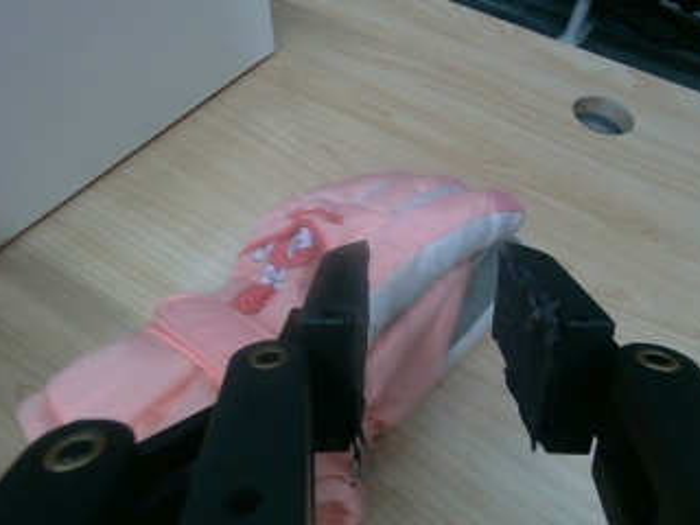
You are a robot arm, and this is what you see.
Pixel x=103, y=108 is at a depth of 29.9cm.
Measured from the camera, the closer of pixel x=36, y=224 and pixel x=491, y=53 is pixel x=36, y=224.
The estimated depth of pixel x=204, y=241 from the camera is 29.5cm.
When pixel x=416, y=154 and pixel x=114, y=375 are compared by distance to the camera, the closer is pixel x=114, y=375.
